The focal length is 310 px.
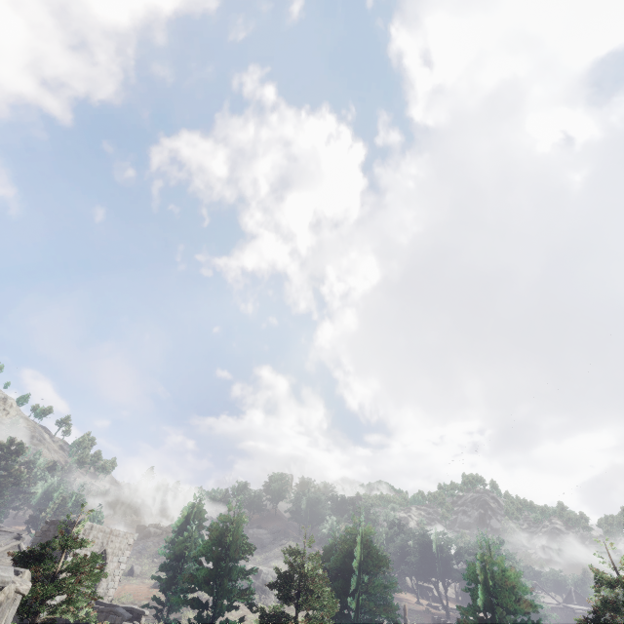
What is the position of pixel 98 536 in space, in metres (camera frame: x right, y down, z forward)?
(-17.26, 18.21, 25.28)

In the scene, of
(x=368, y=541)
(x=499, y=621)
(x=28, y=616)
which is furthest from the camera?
(x=368, y=541)

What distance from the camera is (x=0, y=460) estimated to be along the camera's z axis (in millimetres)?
46625

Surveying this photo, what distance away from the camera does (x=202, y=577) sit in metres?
22.2

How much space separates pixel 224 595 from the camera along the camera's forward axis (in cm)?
2133

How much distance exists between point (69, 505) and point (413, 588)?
7048cm

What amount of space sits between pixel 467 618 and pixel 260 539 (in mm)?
73592

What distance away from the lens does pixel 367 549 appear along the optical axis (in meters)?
26.2

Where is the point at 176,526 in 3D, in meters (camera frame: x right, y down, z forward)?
(-16.88, 26.75, 39.00)

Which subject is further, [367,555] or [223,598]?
[367,555]

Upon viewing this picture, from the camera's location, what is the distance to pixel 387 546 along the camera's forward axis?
2965 inches

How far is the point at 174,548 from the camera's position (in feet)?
95.7

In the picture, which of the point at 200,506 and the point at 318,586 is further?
the point at 200,506

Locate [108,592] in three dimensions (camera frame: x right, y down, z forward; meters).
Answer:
(-16.51, 22.77, 25.34)

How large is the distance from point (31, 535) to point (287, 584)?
193ft

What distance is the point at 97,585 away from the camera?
24.7m

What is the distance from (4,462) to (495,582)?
64702 mm

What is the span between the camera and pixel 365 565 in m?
25.5

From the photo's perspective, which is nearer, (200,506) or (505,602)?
(505,602)

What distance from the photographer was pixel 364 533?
2700 cm

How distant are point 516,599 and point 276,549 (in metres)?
64.7

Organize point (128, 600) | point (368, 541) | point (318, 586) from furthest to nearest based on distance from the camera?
point (128, 600)
point (368, 541)
point (318, 586)

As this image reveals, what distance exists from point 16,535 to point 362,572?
31.9 metres
